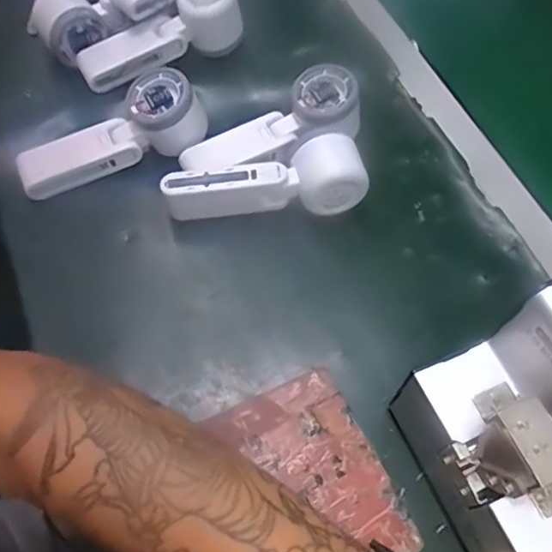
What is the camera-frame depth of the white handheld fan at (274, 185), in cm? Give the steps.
Edges: (171, 214), (364, 166)
Actual span across the view ≈ 16.9 cm
Span in pixels = √((364 − 171)² + (214 − 166)²) = 199 px
Focal length ≈ 540 px
Depth = focal length × actual span / span in pixels = 540 × 16.9 / 199 = 45.9 cm
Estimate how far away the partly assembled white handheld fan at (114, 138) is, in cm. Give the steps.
Edges: (26, 195), (195, 94)
Actual span across the view ≈ 17.2 cm
Span in pixels = √((195 − 26)² + (195 − 94)²) = 197 px
Depth = focal length × actual span / span in pixels = 540 × 17.2 / 197 = 47.1 cm
